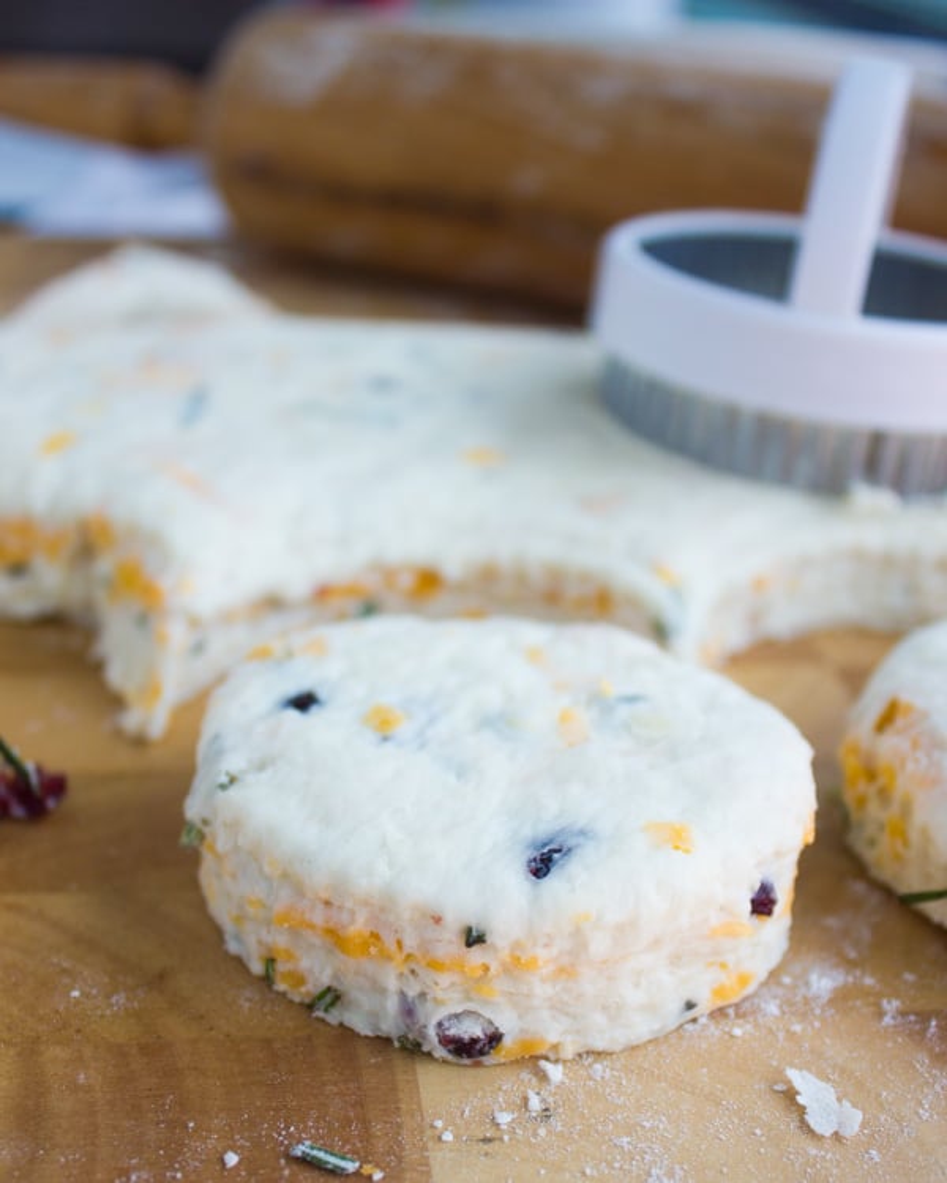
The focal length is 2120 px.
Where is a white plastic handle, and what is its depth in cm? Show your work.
Location: (853, 188)
Opposite edges: (821, 311), (881, 62)
Size in the image = sqrt((881 - 821)^2 + (311 - 62)^2) = 256 px
Actual size: about 3.8 cm
Depth = focal length * actual size / size in the image = 2120 * 3.8 / 256 = 31.5 cm
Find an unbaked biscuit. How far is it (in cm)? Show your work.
Location: (499, 830)
Opposite edges: (187, 806), (793, 858)
Size in the image = sqrt((793 - 187)^2 + (858 - 806)^2) = 608 px
Actual size: about 6.7 cm
Depth = focal length * actual size / size in the image = 2120 * 6.7 / 608 = 23.4 cm
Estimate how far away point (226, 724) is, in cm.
24.7
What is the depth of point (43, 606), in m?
0.310
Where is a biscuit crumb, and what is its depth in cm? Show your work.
Location: (824, 1106)
Opposite edges: (786, 1068), (856, 1133)
Size in the image = sqrt((856 - 786)^2 + (1133 - 1068)^2) = 96 px
Actual size: about 1.0 cm
Depth = focal length * actual size / size in the image = 2120 * 1.0 / 96 = 22.1 cm
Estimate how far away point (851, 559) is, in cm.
31.4
